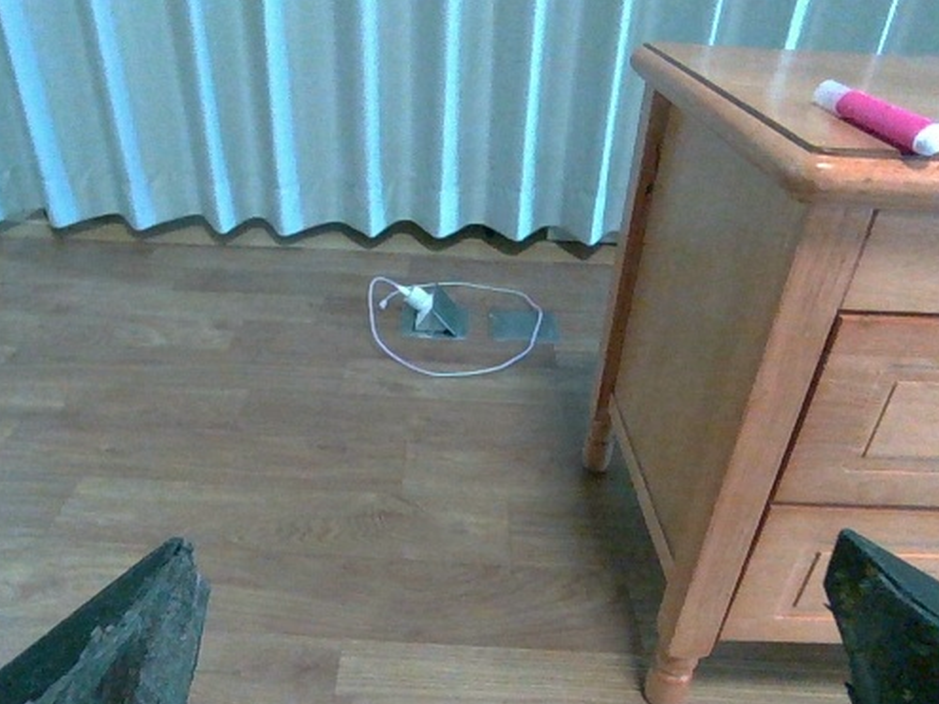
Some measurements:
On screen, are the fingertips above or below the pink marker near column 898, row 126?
The fingertips appear below the pink marker near column 898, row 126 in the image.
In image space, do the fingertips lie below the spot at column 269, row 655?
No.
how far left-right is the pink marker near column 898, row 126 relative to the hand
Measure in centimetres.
23.9 centimetres to the right, more or less.
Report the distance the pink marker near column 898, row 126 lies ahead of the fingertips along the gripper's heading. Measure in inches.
It's 13.6 inches.
